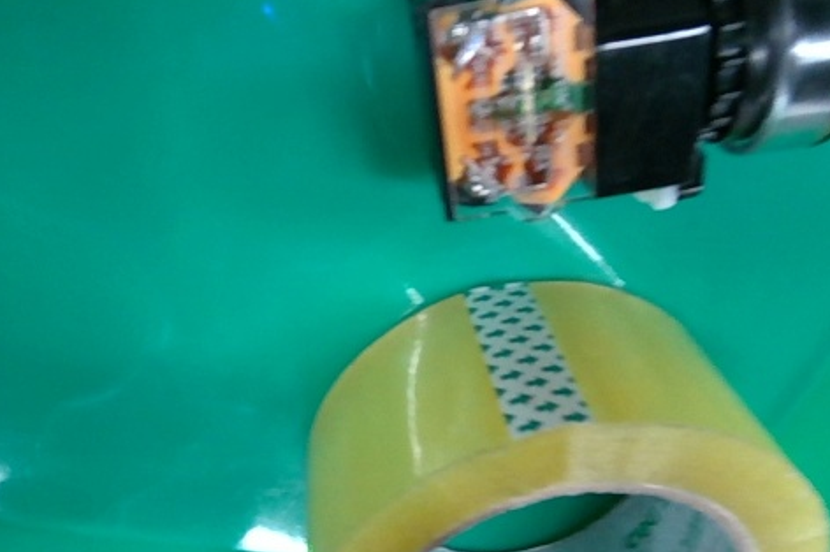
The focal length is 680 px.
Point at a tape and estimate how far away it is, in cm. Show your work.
Pixel: (516, 401)
Endpoints: (310, 513), (809, 485)
Span in the image = √((809 − 310)² + (513 − 485)²) = 500 px
True span ≈ 9.8 cm
Depth = focal length × true span / span in the image = 680 × 9.8 / 500 = 13.3 cm
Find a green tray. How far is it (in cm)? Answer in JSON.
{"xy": [123, 185], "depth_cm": 13.1}
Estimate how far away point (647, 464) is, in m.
0.12
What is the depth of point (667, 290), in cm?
15.6
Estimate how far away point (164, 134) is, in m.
0.13
